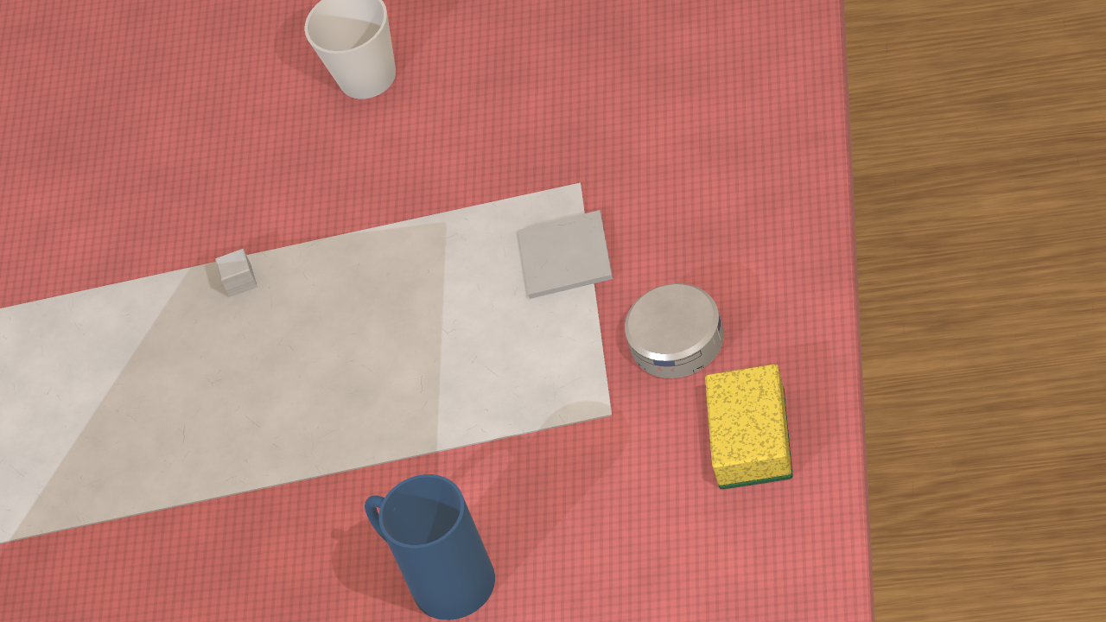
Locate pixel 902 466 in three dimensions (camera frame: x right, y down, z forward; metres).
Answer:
(0.374, 0.166, 3.640)

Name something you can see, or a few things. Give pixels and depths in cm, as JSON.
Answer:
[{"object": "can", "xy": [674, 330], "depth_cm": 300.8}, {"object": "sponge", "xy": [748, 427], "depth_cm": 292.5}]

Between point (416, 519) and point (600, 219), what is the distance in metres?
0.382

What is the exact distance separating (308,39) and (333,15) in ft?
0.175

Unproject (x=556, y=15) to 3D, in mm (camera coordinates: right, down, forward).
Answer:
(3, -288, 3314)

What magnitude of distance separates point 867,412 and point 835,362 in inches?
27.86

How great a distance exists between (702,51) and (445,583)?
64.9 centimetres

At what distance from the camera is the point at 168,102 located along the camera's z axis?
3.356m

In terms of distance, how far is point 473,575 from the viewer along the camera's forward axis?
9.473ft

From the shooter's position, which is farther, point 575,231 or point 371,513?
point 575,231

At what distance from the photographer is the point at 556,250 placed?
312.6 centimetres

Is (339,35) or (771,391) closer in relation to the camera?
(771,391)

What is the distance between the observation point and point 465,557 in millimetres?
2864

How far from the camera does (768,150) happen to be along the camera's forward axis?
10.347 ft

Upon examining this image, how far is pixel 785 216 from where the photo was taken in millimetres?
3103

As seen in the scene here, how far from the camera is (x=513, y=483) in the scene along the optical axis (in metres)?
2.990

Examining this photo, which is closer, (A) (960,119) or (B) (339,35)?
(B) (339,35)

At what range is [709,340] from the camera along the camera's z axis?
2999 mm
